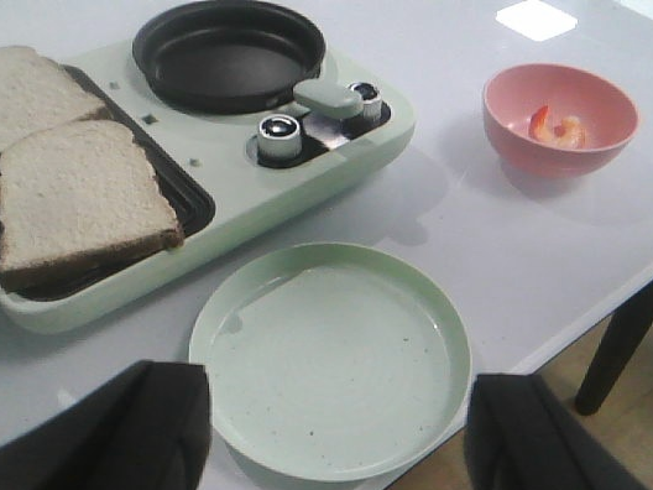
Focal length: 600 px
1. Compare the depth of the green plate at pixel (334, 352) and the pink bowl at pixel (573, 92); which is closer to the camera?
green plate
2. To pick up the pink bowl at pixel (573, 92), how wide is it across in cm? A rough figure will do. Just the number.
13
3. How far would I have to move to get from the pink bowl at pixel (573, 92) to the round pan at pixel (218, 56) in a straight line in cm? A rough figure will do. Just the number.
33
